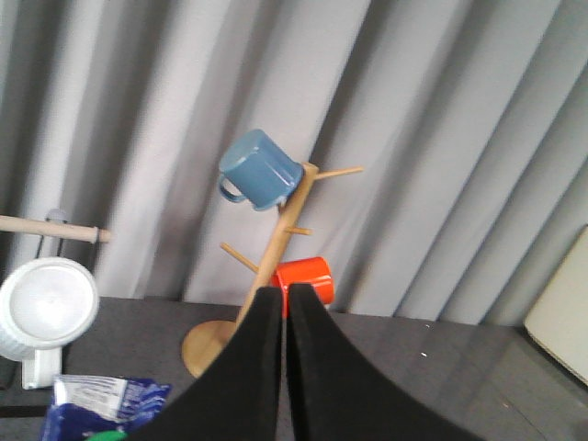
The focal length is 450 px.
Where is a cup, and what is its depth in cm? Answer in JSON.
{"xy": [262, 172], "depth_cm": 47.8}
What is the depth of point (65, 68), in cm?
49.7
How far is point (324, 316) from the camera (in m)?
0.094
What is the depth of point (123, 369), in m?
0.527
